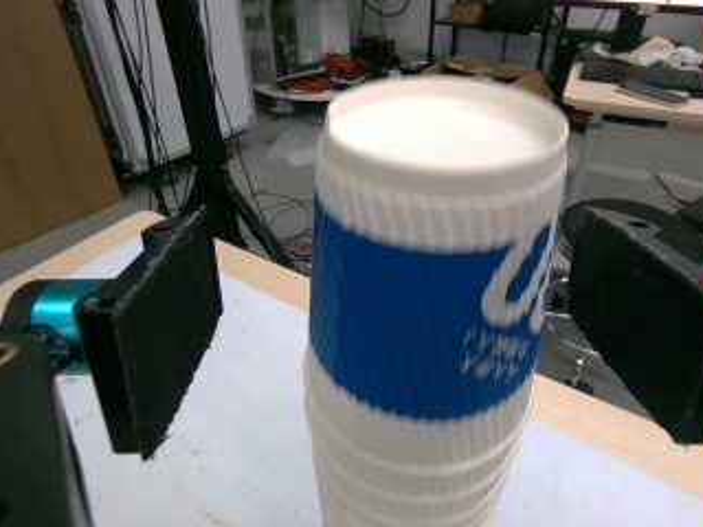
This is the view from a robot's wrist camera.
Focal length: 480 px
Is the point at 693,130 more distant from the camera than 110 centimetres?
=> Yes
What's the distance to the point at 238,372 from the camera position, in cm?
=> 53.5
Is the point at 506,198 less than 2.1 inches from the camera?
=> No
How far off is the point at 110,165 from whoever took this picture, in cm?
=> 203.3
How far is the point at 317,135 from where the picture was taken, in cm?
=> 274.1
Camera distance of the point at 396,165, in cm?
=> 10.3
